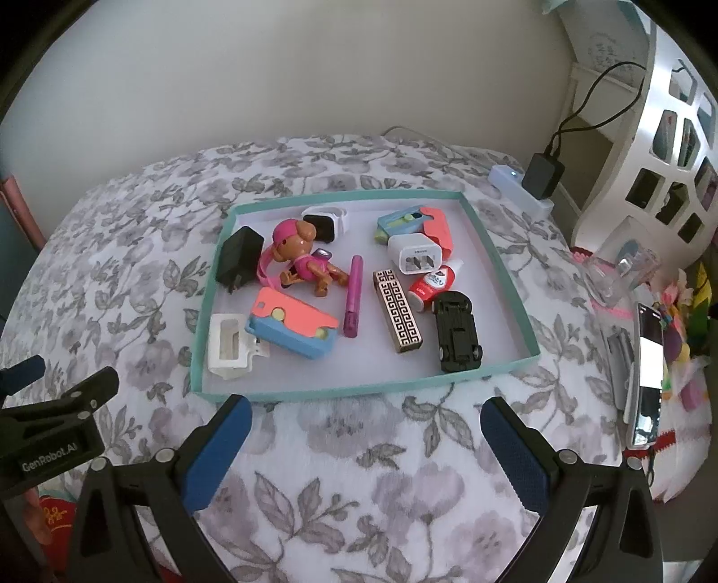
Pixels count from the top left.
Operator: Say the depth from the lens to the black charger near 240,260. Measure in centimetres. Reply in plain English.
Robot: It's roughly 23.5 centimeters from the lens.
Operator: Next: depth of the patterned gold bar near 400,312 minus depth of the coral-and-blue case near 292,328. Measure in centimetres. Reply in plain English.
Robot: 3.3 centimeters.
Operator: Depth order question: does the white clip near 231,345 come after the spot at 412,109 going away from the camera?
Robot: no
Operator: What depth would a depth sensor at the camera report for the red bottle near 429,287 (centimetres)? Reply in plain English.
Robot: Depth: 24.0 centimeters.
